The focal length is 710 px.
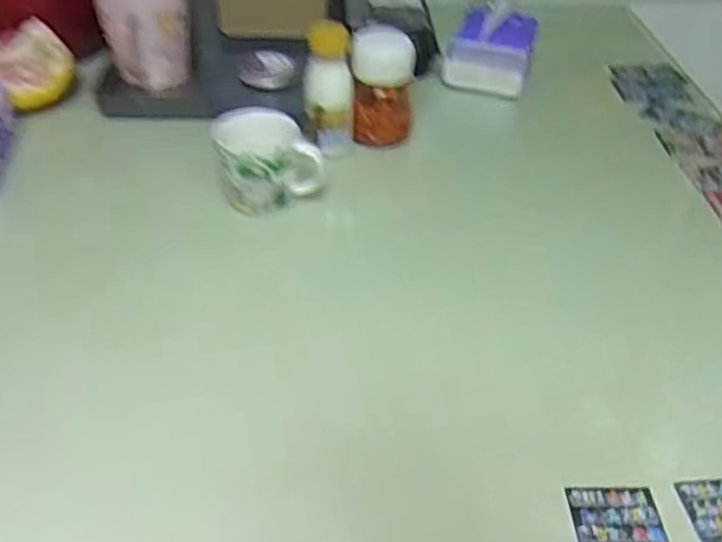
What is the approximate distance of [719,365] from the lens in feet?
1.862

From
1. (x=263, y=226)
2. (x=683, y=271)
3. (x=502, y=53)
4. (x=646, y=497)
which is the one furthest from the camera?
(x=502, y=53)

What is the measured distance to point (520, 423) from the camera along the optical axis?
53.2cm

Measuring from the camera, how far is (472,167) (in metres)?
0.862

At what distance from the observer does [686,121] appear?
0.882 m

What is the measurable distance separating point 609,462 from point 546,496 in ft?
0.186

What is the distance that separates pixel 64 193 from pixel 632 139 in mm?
662

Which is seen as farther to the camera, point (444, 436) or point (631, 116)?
point (631, 116)

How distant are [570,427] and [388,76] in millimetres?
424

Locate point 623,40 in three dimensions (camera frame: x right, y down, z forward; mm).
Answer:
(404, -356, 1087)

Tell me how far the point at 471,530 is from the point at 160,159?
52.1cm

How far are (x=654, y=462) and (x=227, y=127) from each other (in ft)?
1.511

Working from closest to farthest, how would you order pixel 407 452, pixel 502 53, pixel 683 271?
1. pixel 407 452
2. pixel 683 271
3. pixel 502 53

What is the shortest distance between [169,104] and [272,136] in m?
0.286

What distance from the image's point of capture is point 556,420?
530mm

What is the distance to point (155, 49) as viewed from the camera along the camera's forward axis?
0.806 metres

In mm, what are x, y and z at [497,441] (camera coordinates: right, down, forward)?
(102, 127, 527)

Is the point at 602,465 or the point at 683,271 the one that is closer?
the point at 602,465

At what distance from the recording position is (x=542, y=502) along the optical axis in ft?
1.598

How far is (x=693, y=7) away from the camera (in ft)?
3.806

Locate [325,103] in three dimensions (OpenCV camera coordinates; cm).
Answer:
(-3.9, -18.1, 76.0)

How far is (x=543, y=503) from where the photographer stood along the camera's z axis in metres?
0.486

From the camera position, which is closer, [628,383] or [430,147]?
[628,383]
